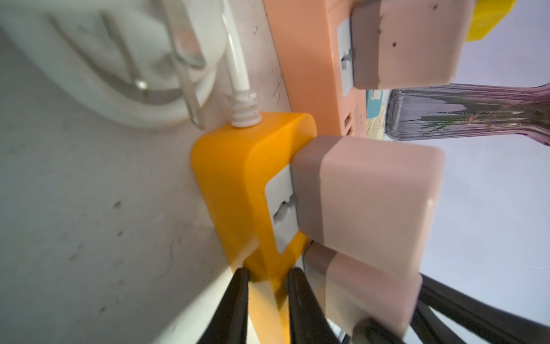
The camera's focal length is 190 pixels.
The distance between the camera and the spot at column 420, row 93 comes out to 351 mm.
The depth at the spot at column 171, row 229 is 77 mm.
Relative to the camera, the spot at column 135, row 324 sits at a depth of 72 mm.
